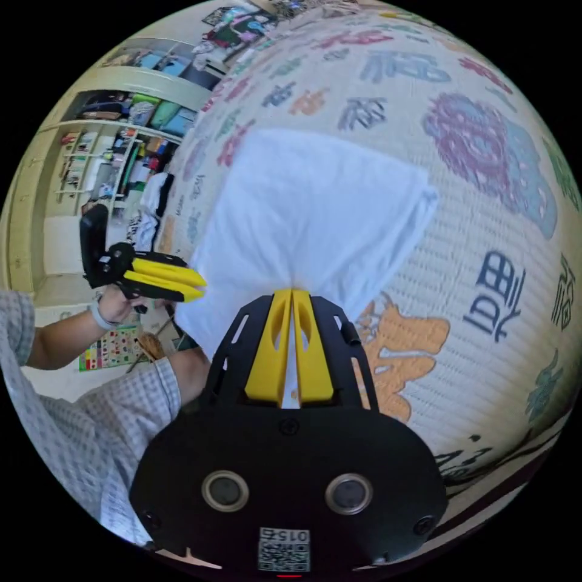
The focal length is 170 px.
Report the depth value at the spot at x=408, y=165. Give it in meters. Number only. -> 0.100
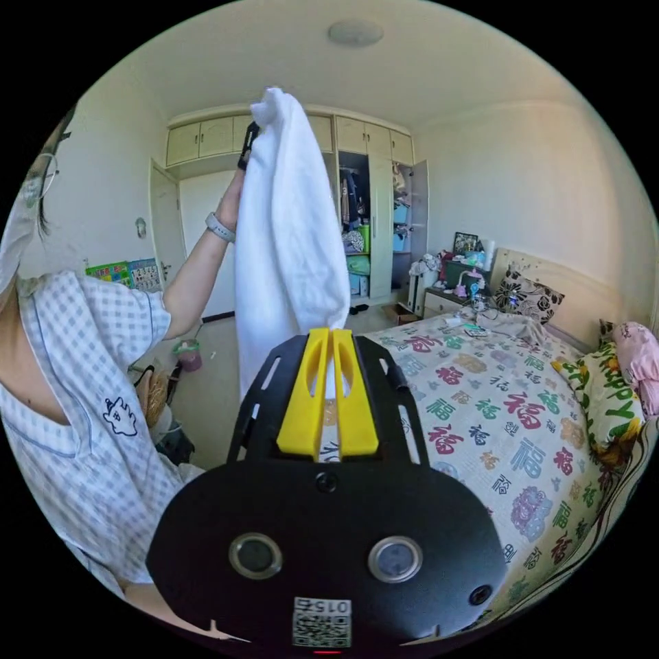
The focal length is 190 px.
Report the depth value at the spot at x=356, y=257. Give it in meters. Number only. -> 2.481
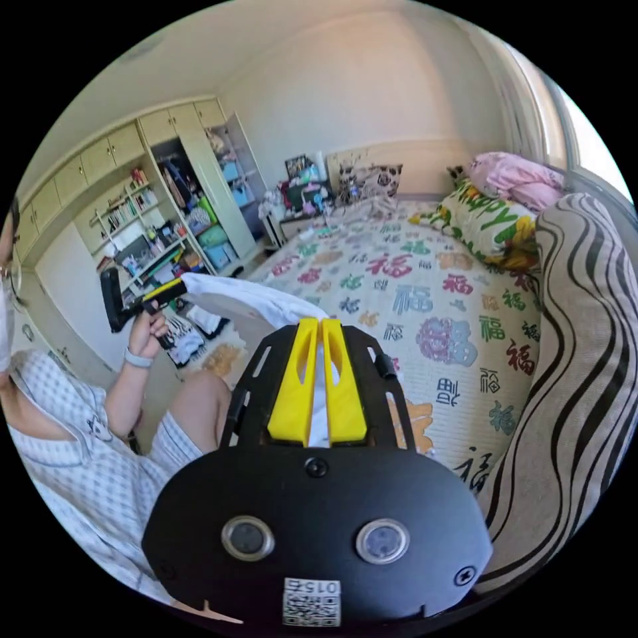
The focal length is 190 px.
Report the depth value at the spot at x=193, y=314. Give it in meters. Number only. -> 0.844
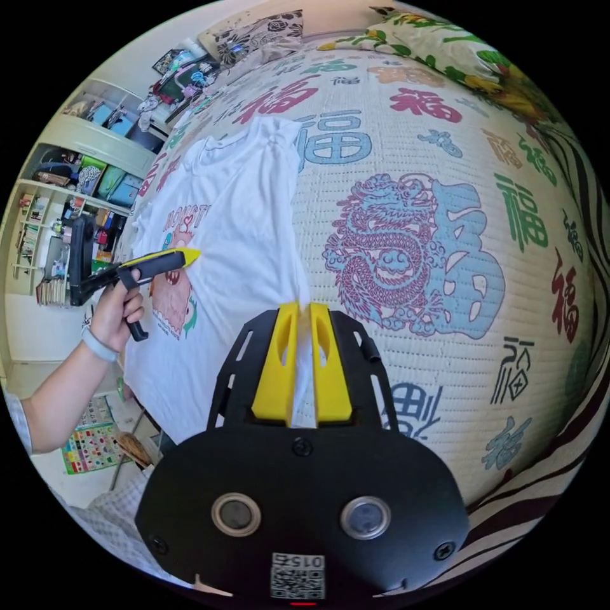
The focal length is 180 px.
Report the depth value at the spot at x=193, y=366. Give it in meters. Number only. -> 0.226
